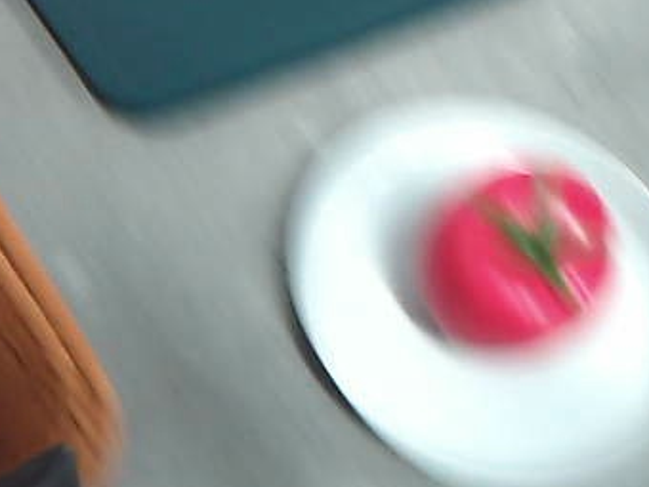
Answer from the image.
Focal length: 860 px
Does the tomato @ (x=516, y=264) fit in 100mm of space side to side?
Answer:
Yes
